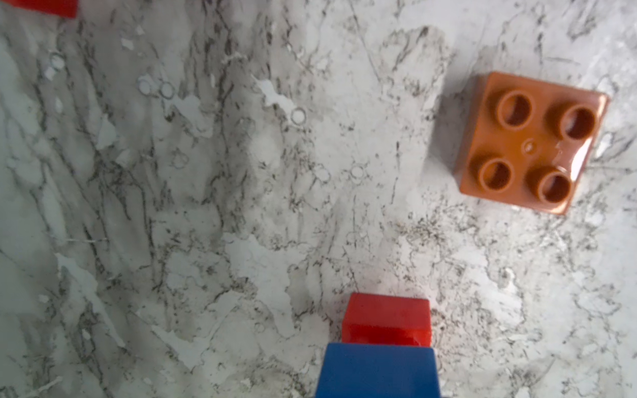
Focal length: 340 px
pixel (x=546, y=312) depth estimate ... 11.3cm
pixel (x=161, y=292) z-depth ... 15.1cm
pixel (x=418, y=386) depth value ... 7.9cm
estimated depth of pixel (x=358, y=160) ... 11.5cm
